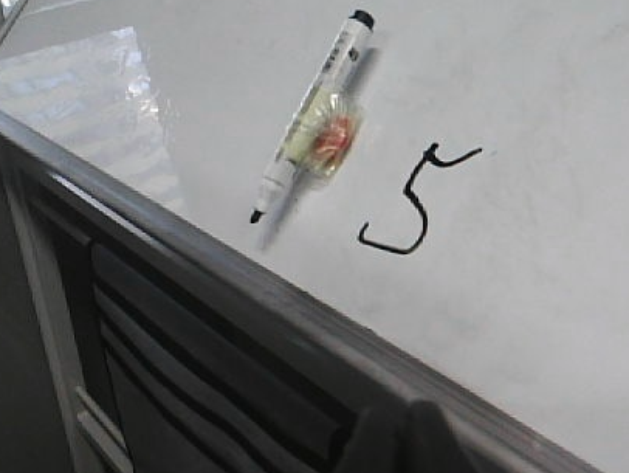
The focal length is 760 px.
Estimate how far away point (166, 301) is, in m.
0.56
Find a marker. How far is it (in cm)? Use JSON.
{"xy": [344, 56], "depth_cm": 41.5}
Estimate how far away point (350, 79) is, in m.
0.44
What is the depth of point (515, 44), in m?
0.38
